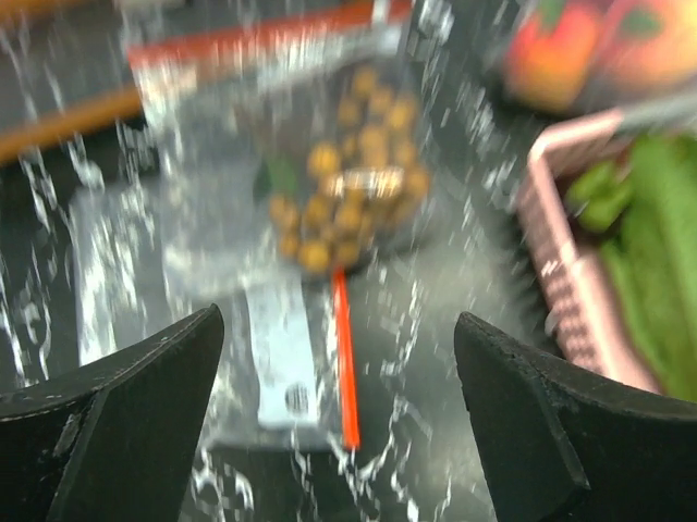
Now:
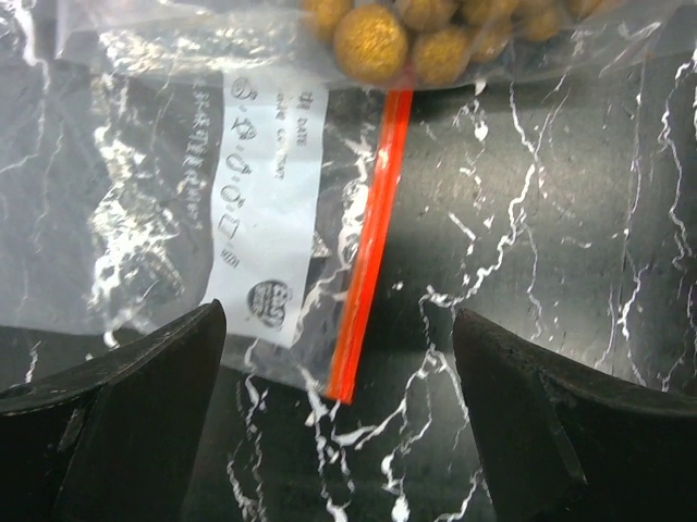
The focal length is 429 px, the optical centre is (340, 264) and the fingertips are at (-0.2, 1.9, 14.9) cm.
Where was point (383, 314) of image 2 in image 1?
[363, 389]
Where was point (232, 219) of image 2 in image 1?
[265, 358]
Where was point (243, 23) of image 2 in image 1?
[249, 258]
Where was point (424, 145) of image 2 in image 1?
[356, 294]
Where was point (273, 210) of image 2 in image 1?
[286, 346]
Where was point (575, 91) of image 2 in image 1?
[421, 244]
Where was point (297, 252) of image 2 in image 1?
[305, 364]
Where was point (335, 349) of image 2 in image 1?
[342, 415]
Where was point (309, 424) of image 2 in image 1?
[340, 471]
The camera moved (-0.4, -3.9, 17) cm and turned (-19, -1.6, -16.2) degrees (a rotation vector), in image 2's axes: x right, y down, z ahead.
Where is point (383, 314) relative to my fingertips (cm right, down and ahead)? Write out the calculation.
In image 1: (363, 389)
Lens distortion: small
Corrected for the turn = (363, 389) rotated by (19, 1.6, 16.2) degrees = (359, 248)
Parallax in y = 248 - 314 = -66 px
Pixels from centre = 248 - 264 = -16 px
Depth = (focal length × move down - pixels from centre × move ahead) / parallax = (429 × (-3.9) - (-16) × 17) / (-66) = (-1673.1 - (-272)) / (-66) = -1401.1 / (-66) = 21.2 cm
Right of the camera = (x - centre x) × depth / focal length = (383 - 340) × 21.2 / 429 = 2.1 cm
Down from the camera = (y - centre y) × depth / focal length = (314 - 264) × 21.2 / 429 = 2.5 cm
From the fingertips = (right, down, depth) - fingertips = (2.1, 2.5, 21.2) - (-0.2, 1.9, 14.9) = (2.3, 0.6, 6.3) cm
Between the fingers? no
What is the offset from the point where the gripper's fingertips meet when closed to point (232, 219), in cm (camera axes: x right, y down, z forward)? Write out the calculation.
In image 1: (265, 358)
Lens distortion: small
Corrected for the turn = (265, 358) rotated by (19, 1.6, 16.2) degrees = (275, 193)
Parallax in x = 275 - 232 = 43 px
Pixels from centre = 275 - 340 = -65 px
Depth = (focal length × move right - pixels from centre × move ahead) / parallax = (429 × (-0.4) - (-65) × 17) / 43 = (-171.6 - (-1105)) / 43 = 933.4 / 43 = 21.7 cm
Right of the camera = (x - centre x) × depth / focal length = (232 - 340) × 21.7 / 429 = -5.5 cm
Down from the camera = (y - centre y) × depth / focal length = (219 - 264) × 21.7 / 429 = -2.3 cm
From the fingertips = (right, down, depth) - fingertips = (-5.5, -2.3, 21.7) - (-0.2, 1.9, 14.9) = (-5.3, -4.2, 6.8) cm
Between the fingers? no
